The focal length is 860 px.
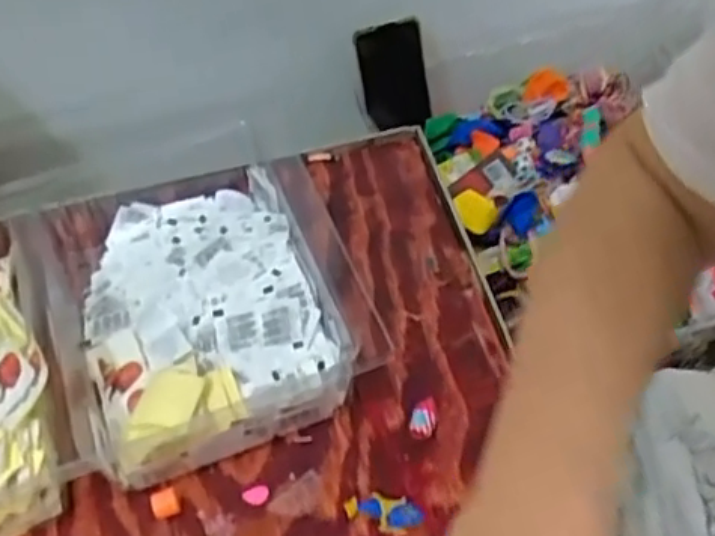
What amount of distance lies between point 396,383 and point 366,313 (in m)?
0.05

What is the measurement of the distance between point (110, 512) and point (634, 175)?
1.008ft

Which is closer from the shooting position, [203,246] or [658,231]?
[658,231]

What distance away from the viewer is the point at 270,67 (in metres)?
0.91

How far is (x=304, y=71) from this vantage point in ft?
3.12

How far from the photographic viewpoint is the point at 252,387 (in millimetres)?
452

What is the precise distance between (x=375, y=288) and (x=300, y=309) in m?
0.05

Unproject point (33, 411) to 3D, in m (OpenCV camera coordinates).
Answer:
(-0.159, 0.071, 0.429)

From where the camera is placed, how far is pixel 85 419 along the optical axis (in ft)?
1.52

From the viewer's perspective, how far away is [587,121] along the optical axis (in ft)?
2.89

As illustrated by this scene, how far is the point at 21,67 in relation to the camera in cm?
78.5

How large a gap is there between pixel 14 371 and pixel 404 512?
205 millimetres

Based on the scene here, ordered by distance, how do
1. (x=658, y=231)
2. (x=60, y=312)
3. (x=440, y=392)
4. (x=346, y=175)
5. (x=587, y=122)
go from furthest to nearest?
(x=587, y=122) → (x=346, y=175) → (x=60, y=312) → (x=440, y=392) → (x=658, y=231)

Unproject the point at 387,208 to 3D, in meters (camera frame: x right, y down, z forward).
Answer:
(0.020, -0.038, 0.556)

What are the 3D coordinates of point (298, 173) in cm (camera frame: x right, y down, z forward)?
(-3.9, -6.3, 57.5)

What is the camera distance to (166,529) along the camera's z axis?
1.394 ft

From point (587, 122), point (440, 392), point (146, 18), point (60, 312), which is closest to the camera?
point (440, 392)

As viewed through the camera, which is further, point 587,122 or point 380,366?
point 587,122

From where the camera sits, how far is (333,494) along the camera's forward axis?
1.432ft

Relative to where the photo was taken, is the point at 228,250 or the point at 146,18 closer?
the point at 228,250

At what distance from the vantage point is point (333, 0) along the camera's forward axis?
0.84 metres

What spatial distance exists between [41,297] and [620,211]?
331 mm

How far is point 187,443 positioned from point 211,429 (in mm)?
13
